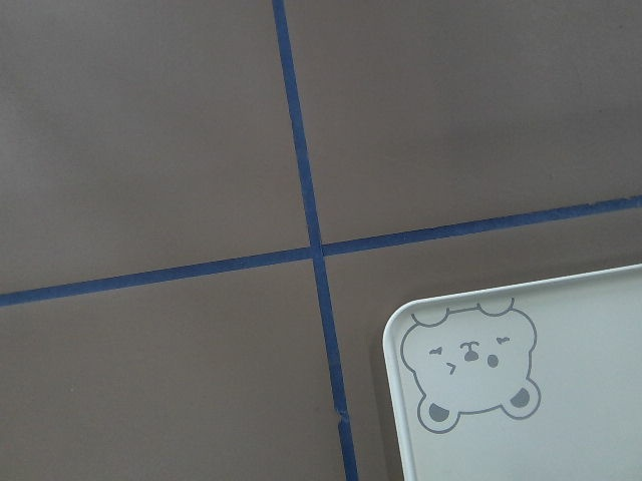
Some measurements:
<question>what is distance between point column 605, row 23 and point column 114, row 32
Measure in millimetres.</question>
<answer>423 mm</answer>
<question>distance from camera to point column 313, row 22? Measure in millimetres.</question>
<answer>399 mm</answer>
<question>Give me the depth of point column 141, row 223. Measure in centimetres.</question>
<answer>38.7 cm</answer>
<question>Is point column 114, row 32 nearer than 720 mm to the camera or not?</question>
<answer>yes</answer>
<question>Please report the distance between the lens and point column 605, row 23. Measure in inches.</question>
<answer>15.9 in</answer>
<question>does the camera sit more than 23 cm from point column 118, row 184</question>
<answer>yes</answer>
